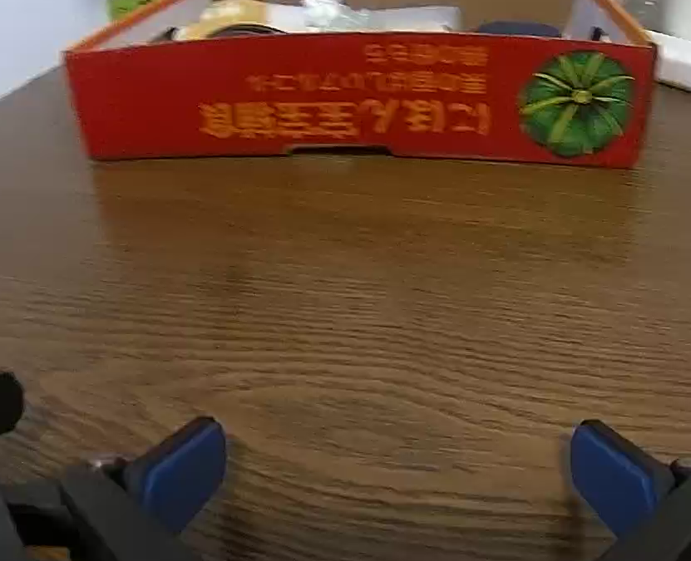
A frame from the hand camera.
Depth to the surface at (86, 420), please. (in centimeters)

18.8

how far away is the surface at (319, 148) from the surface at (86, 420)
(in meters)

0.205

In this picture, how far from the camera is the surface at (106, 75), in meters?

0.314

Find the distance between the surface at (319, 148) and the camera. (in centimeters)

34.0

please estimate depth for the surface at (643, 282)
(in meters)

0.225

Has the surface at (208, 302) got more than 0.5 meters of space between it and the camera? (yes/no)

no

